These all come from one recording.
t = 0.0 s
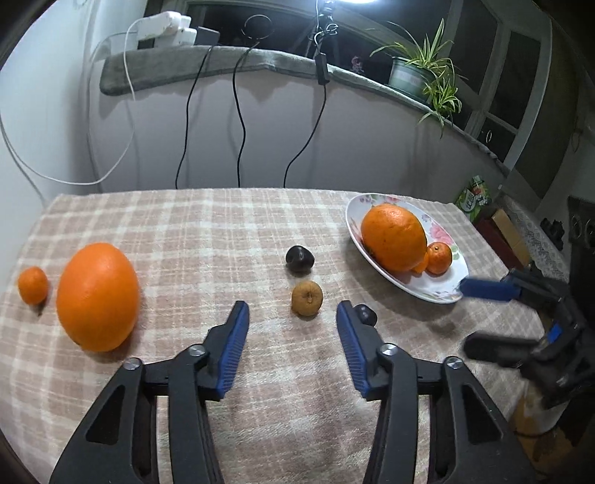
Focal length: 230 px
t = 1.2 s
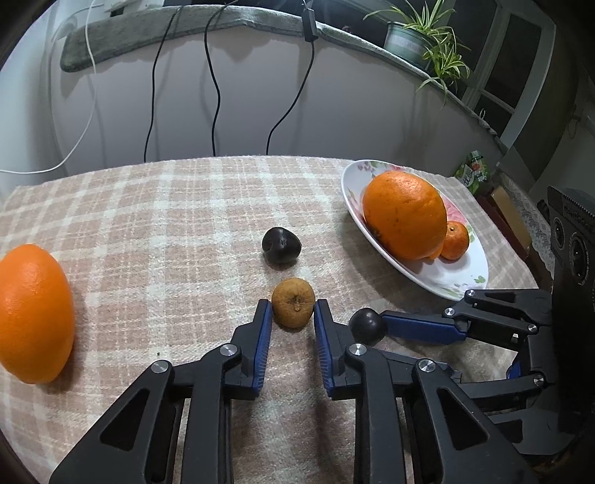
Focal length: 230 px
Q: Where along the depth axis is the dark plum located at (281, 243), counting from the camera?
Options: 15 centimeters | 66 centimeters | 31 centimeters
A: 15 centimeters
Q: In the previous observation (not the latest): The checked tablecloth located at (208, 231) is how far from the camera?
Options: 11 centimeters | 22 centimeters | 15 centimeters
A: 22 centimeters
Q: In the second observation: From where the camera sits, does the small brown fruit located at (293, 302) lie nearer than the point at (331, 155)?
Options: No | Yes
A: Yes
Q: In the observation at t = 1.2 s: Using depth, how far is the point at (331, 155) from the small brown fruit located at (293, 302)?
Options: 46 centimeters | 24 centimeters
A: 46 centimeters
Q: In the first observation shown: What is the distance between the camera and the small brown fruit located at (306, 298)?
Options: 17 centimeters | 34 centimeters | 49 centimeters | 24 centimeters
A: 17 centimeters
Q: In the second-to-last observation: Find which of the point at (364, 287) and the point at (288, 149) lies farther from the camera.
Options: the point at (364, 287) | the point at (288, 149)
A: the point at (288, 149)
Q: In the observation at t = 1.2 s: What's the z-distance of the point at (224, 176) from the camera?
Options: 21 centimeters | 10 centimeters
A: 21 centimeters
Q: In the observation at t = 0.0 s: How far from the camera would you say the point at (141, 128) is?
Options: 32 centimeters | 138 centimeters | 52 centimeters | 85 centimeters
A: 32 centimeters
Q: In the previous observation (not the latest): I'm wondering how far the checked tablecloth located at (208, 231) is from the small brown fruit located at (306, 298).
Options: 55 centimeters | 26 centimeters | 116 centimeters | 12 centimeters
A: 12 centimeters
